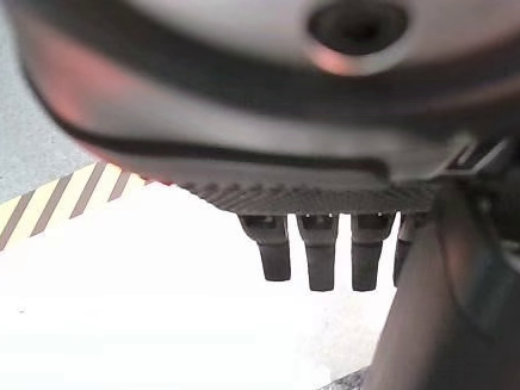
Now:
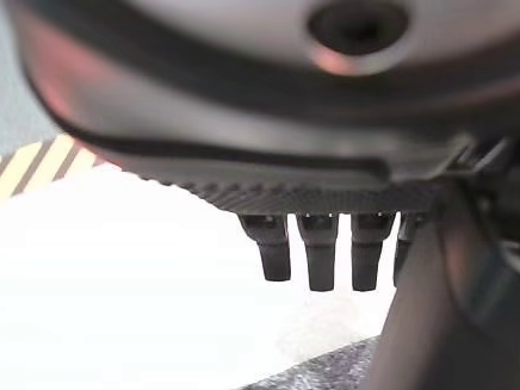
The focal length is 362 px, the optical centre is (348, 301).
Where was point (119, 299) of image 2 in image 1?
[143, 331]
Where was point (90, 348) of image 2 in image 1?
[117, 382]
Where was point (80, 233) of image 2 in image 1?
[102, 267]
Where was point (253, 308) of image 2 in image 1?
[275, 331]
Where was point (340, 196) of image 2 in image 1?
on the gripper
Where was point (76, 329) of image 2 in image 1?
[103, 363]
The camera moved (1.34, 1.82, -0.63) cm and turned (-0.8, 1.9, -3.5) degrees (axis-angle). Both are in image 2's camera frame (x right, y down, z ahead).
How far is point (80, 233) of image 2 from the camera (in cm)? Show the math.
In image 1: (102, 267)
Lens distortion: small
Without the rotation = (102, 267) rotated by (0.8, -1.9, 3.5) degrees = (86, 245)
Parallax in y = 245 − 233 = 12 px
Pixels from centre = 245 − 301 = -56 px
Depth = (focal length × move down − pixels from centre × move ahead) ÷ parallax = (362 × 1.82 − (-56) × (-0.63)) ÷ 12 = (658.84 − 35.28) ÷ 12 = 623.56 ÷ 12 = 52.0 cm
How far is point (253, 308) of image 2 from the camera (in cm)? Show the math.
In image 1: (275, 331)
Lens distortion: small
Without the rotation = (275, 331) rotated by (0.8, -1.9, 3.5) degrees = (261, 321)
Parallax in y = 321 − 308 = 13 px
Pixels from centre = 321 − 301 = 20 px
Depth = (focal length × move down − pixels from centre × move ahead) ÷ parallax = (362 × 1.82 − 20 × (-0.63)) ÷ 13 = (658.84 − (-12.6)) ÷ 13 = 671.44 ÷ 13 = 51.6 cm
